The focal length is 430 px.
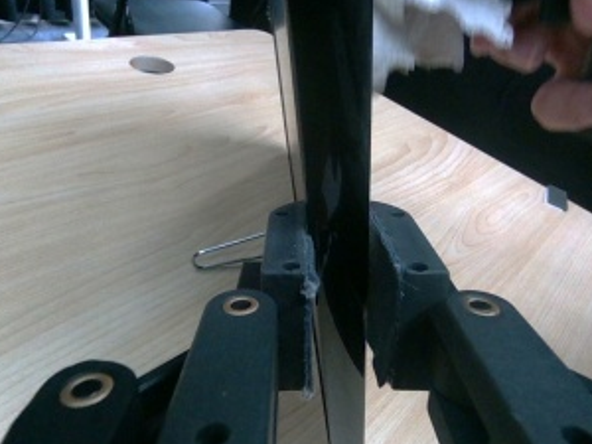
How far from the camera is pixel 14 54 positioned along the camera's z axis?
1.439 ft

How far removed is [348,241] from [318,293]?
0.013 m

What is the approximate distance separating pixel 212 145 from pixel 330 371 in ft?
1.053

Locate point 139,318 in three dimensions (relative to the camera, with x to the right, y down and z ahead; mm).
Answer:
(-87, 53, 236)

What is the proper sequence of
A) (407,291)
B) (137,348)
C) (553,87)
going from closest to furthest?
1. (407,291)
2. (553,87)
3. (137,348)

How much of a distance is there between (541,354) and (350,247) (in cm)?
3.7

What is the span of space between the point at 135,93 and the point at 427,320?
1.399 feet

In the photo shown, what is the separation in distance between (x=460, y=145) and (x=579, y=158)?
790 millimetres

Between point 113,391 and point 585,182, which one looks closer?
point 113,391

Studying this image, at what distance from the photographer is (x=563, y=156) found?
1.120 meters

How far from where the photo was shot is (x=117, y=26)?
38.28 inches

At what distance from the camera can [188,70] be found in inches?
19.97

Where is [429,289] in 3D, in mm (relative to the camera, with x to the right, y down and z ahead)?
(24, 12, 76)

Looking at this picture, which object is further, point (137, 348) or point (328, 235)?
point (137, 348)

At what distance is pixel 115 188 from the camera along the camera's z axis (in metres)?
0.314

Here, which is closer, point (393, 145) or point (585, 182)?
point (393, 145)

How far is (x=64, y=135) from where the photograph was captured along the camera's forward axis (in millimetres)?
350

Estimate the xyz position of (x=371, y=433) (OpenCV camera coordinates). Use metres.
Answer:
(0.038, 0.107, 0.215)

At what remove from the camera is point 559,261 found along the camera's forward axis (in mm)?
375

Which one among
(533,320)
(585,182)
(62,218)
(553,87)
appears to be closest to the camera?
(553,87)

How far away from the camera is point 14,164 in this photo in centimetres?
30.9

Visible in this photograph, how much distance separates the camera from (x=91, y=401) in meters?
0.054

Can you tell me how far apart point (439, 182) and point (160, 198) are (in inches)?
10.74
